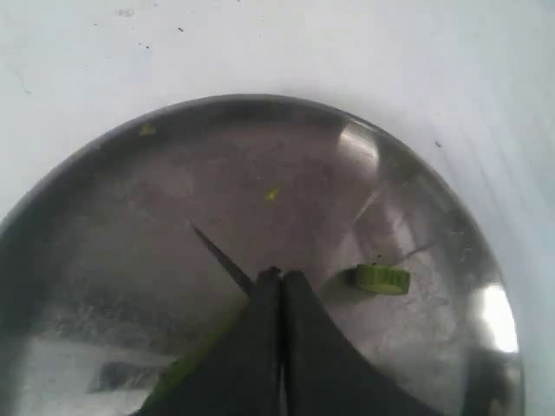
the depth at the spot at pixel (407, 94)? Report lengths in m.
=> 0.28 m
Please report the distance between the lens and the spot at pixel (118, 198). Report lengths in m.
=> 0.19 m
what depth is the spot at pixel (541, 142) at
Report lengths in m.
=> 0.30 m
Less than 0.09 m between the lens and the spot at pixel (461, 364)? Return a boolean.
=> false
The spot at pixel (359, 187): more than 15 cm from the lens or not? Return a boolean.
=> true
